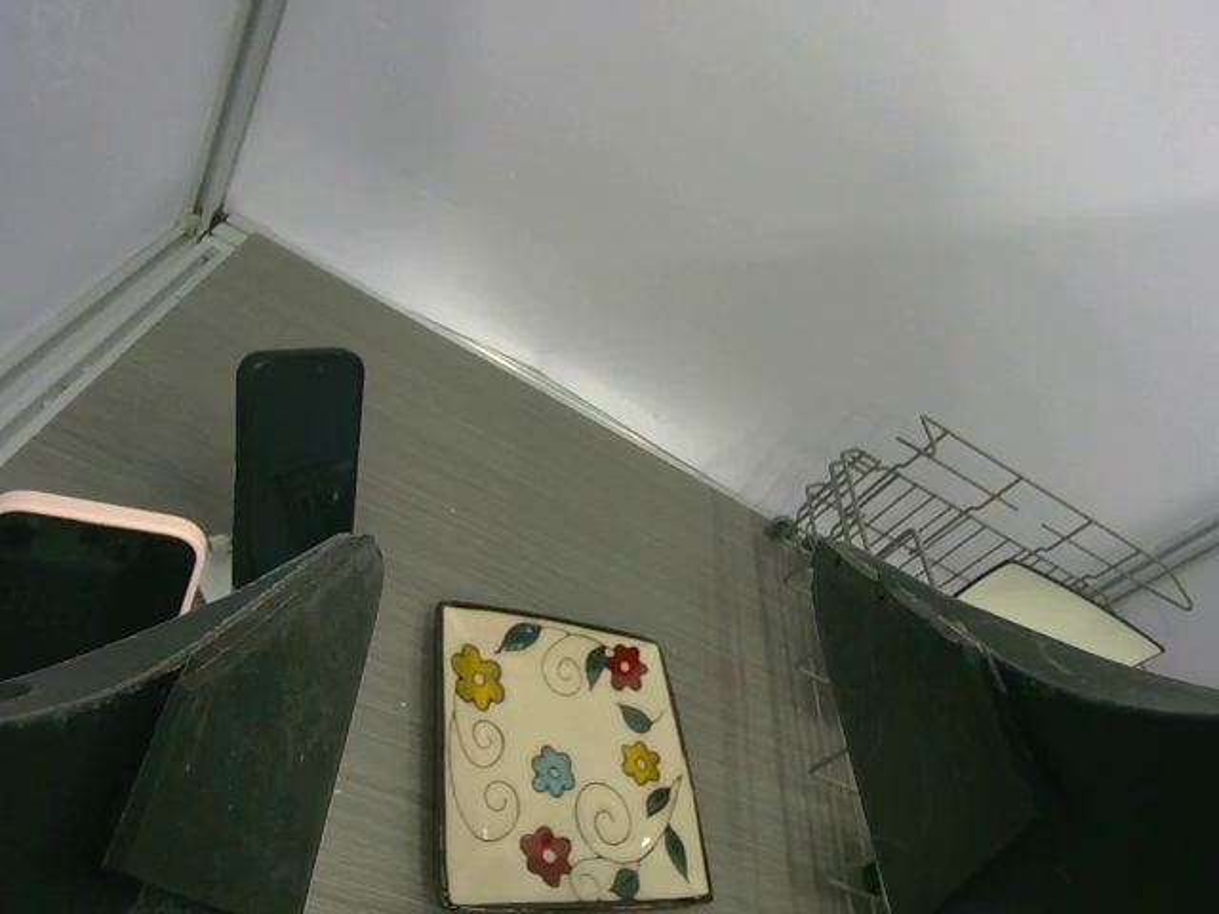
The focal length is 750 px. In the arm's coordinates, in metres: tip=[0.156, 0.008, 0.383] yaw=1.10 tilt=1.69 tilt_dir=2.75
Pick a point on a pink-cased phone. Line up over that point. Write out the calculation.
Pink-cased phone: at (86, 581)
Where the gripper would land: below the picture
Gap right in the picture ≈ -0.106 m
Gap up in the picture ≈ 0.083 m
Picture right, in the arm's axes = (cos(yaw), sin(yaw)) = (cos(1.10), sin(1.10)) = (0.454, 0.891)
Picture up, in the arm's axes = (-sin(yaw), cos(yaw)) = (-0.891, 0.454)
Move = gap right · picture right + gap up · picture up = -0.106 · (0.454, 0.891) + 0.083 · (-0.891, 0.454) = (-0.122, -0.057) m
Goal = tip + move = (0.156, 0.008) + (-0.122, -0.057) = (0.034, -0.049) m
Length of the move = √((-0.122)² + (-0.057)²) = 0.135 m
Already lined up (within 0.02 m)? 0.135 ≥ 0.02, so no
